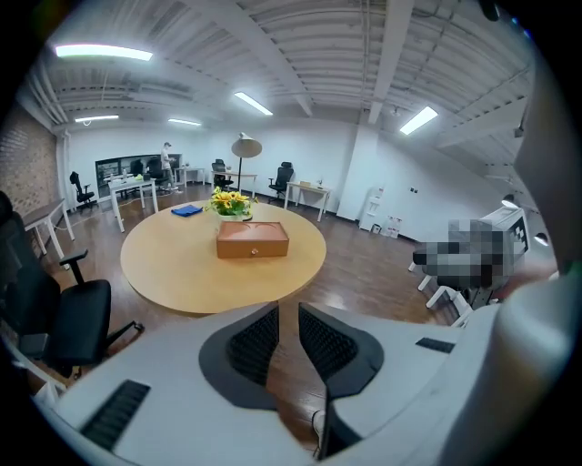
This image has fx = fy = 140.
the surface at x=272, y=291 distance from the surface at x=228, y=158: 5.18 meters.
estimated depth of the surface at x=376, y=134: 2.56 meters.
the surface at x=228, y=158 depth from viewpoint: 4.25 meters.
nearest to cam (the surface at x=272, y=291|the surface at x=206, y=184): The surface at x=272, y=291.
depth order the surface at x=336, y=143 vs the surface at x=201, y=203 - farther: The surface at x=336, y=143.
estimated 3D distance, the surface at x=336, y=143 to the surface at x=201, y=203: 3.52 meters.
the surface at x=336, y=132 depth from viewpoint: 3.00 meters.
